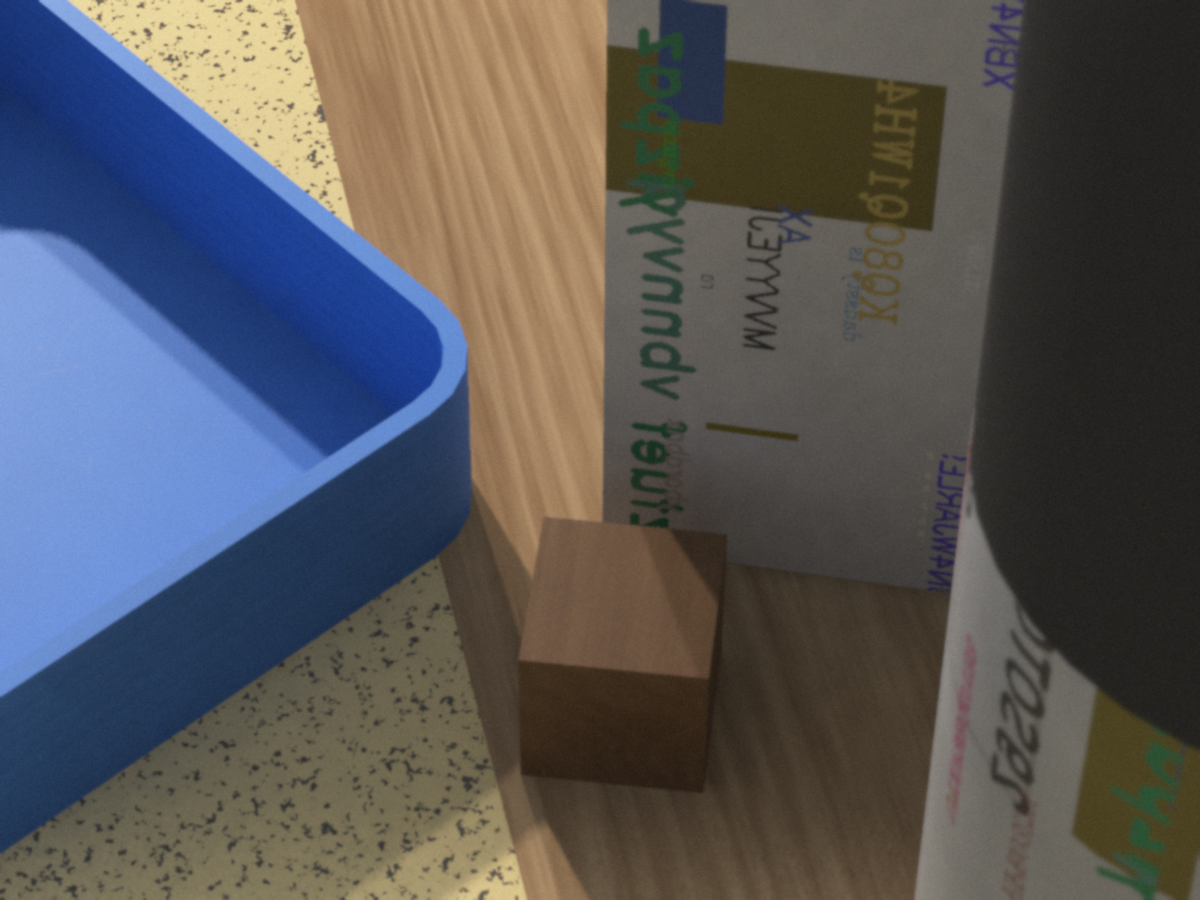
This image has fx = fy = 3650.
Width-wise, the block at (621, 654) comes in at 1.2 in.
